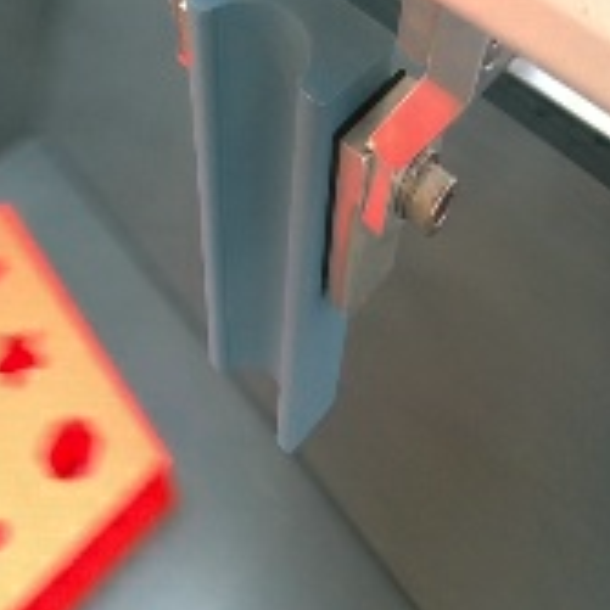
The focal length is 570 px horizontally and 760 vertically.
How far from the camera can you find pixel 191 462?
0.397 m

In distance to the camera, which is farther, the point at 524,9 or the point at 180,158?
the point at 180,158

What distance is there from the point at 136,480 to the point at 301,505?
11.3 cm

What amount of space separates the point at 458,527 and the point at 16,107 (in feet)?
1.561

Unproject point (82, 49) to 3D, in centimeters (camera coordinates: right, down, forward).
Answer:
(-20.4, -17.6, 51.0)

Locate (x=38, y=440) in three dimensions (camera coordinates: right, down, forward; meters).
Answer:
(-0.167, 0.064, 0.344)

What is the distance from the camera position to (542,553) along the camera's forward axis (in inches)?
12.43

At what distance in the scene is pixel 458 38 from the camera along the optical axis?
3.88 inches

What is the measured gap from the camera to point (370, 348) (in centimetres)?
36.7

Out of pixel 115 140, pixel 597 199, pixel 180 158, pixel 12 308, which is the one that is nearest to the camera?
pixel 597 199

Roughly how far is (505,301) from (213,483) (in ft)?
0.687

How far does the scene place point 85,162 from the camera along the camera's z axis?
0.512m

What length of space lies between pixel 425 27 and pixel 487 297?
0.793 feet

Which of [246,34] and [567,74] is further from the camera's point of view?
[246,34]

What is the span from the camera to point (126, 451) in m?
0.344

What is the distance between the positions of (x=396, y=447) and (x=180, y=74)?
27.1 centimetres

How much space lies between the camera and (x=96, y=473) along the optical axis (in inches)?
13.24

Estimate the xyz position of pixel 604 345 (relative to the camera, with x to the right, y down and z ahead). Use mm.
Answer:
(152, 16, 300)

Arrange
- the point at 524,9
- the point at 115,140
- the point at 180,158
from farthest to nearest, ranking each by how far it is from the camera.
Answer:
the point at 115,140
the point at 180,158
the point at 524,9

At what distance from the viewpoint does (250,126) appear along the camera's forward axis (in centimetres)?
13.2

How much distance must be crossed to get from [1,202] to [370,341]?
1.183ft

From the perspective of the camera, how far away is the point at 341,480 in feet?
1.241

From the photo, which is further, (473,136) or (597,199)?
(473,136)
